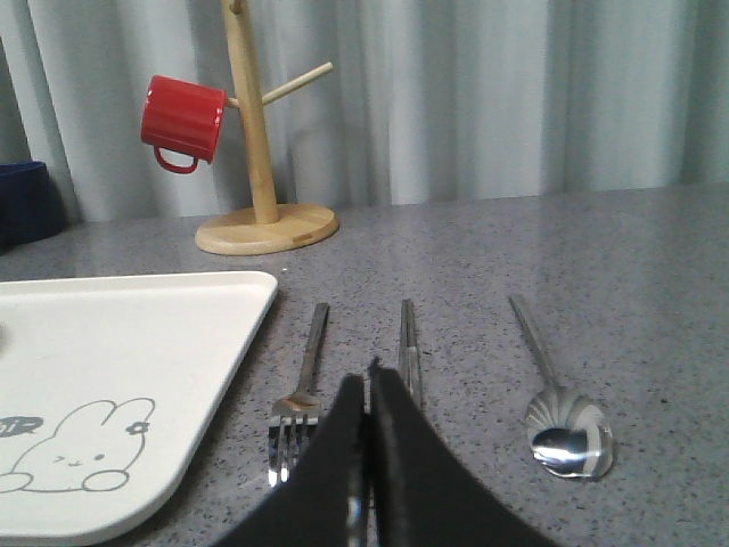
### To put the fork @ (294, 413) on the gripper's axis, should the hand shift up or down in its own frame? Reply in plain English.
For pointing at the fork @ (294, 413), the required vertical shift in the tool frame is down.

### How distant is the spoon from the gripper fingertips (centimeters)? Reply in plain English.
Right now, the spoon is 17.1 centimeters from the gripper tips.

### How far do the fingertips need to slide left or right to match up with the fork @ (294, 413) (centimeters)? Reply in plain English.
The lateral offset of the fork @ (294, 413) from the gripper fingertips is 3.5 centimeters left.

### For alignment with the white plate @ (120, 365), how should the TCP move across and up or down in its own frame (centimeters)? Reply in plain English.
The sideways and vertical offset from the gripper's axis to the white plate @ (120, 365) is 15.6 centimeters left and 11.6 centimeters down.

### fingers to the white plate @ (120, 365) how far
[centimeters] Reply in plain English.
From the fingertips, the distance to the white plate comes to 28.7 centimeters.

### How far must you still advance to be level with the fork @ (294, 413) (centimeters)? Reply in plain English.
The axial distance from the jaws to the fork @ (294, 413) is 12.5 centimeters.

